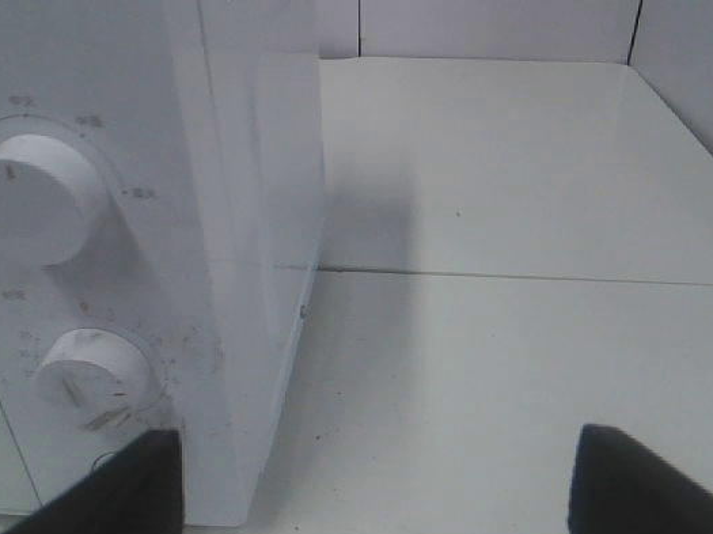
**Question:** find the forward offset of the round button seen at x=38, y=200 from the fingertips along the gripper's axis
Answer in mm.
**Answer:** Roughly 100 millimeters.

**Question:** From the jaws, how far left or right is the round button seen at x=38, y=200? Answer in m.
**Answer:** 0.098 meters left.

